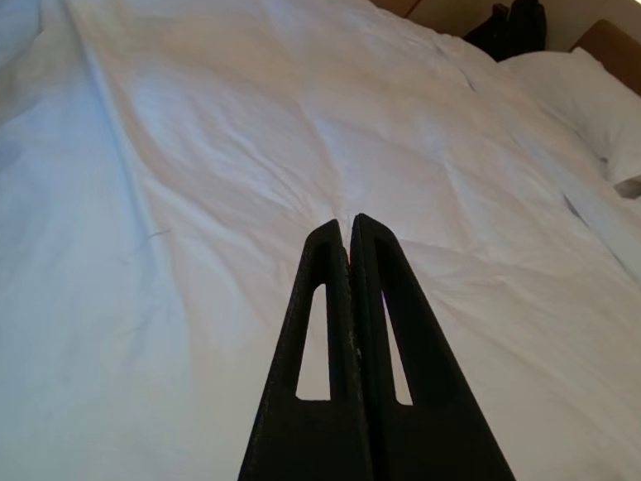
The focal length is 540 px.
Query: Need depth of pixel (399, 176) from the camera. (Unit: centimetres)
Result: 92.8
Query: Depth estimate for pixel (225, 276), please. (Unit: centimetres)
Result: 49.9
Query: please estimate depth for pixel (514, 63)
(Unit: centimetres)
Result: 214.0
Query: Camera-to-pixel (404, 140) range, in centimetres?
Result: 106.9
